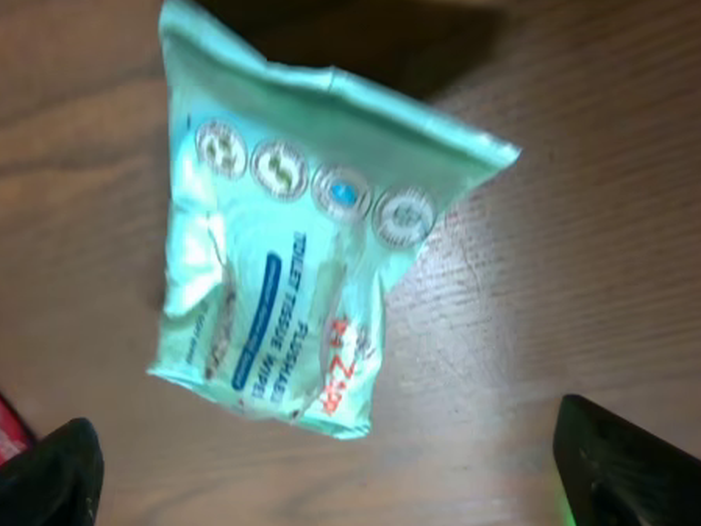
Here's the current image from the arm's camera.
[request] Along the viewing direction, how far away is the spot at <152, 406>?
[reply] 23.1 cm.
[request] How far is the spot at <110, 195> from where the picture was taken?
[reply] 15.7 cm.
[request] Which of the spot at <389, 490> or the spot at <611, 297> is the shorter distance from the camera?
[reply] The spot at <611, 297>.
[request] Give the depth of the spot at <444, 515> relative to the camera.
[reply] 29.4 cm.
